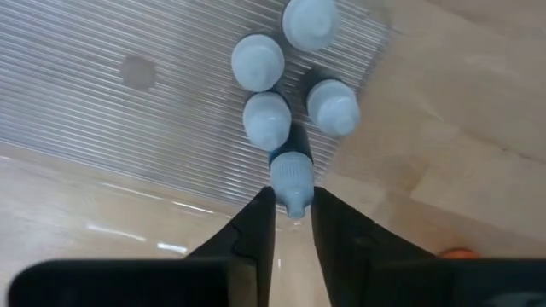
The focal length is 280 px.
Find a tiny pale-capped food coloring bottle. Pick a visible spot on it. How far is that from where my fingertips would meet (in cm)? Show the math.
Where the fingertips would meet: at (299, 201), depth ~ 10.9 cm
Tiny pale-capped food coloring bottle: at (293, 174), depth ~ 10.1 cm
Forward = object depth - fingertip depth = 10.1 - 10.9 = -0.8 cm
Right of the fingertips ~ -0.3 cm
Down from the fingertips ~ -1.1 cm
Straight-line distance = sqrt(forward**2 + right**2 + down**2) = sqrt((-0.8)**2 + (-0.3)**2 + (-1.1)**2) = 1.4 cm
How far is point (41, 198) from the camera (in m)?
0.159
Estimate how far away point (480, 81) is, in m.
0.129
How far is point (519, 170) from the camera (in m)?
0.152
